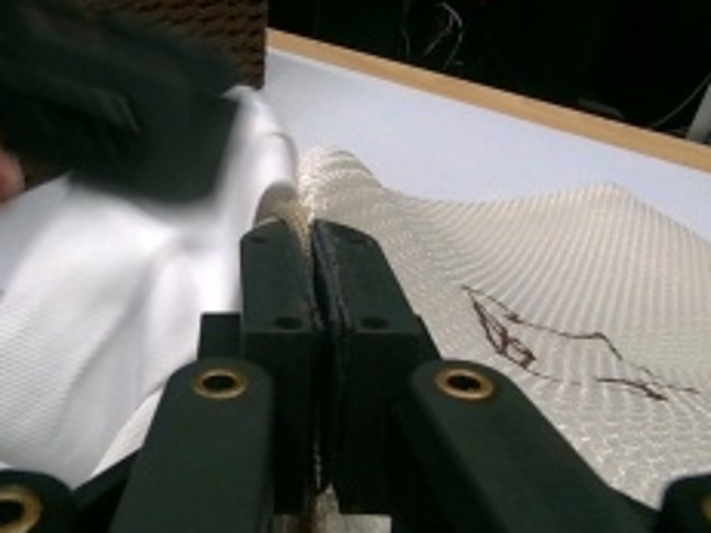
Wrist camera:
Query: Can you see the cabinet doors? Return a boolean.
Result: False
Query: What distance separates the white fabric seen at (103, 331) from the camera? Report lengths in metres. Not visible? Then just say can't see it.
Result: Around 0.134 m.
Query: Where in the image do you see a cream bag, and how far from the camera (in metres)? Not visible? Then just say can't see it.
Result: (592, 300), 0.317 m
